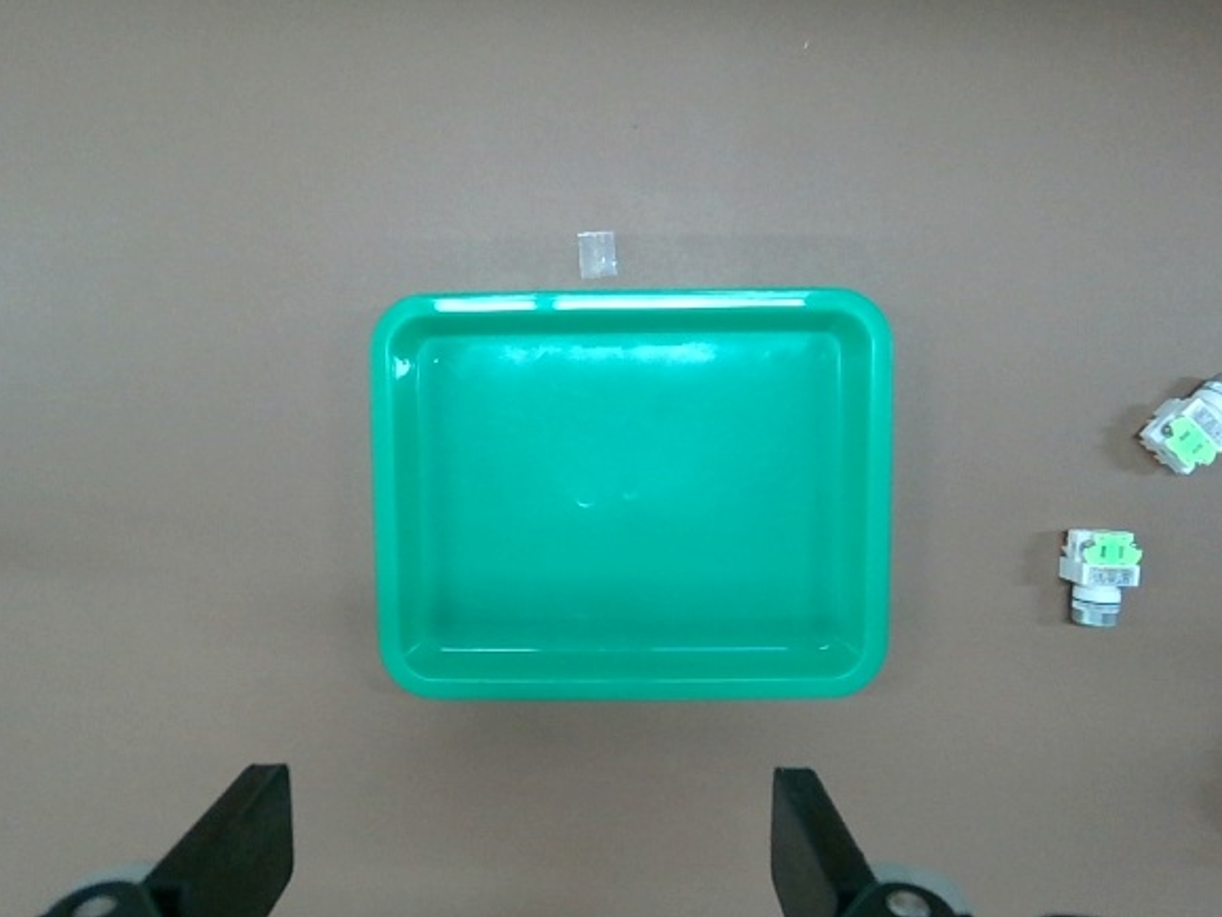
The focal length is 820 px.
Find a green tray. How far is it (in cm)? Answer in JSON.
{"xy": [633, 483], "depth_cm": 56.1}
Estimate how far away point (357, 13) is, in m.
0.533
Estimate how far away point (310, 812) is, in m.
0.592
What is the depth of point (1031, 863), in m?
0.582
